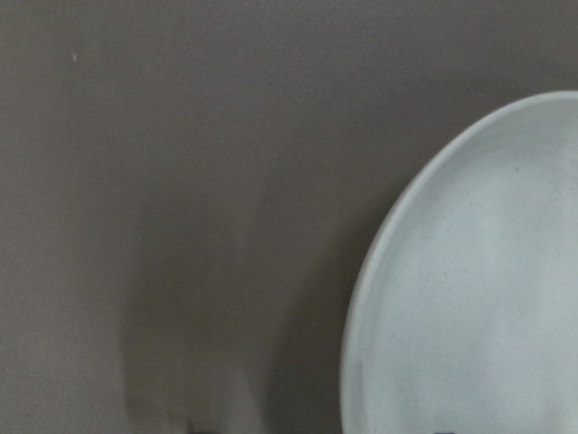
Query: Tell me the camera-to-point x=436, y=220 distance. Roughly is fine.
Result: 162 mm.
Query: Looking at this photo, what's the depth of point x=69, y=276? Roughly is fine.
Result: 125 mm.
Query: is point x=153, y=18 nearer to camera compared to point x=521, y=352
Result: Yep.
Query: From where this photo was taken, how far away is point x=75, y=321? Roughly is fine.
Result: 127 mm.
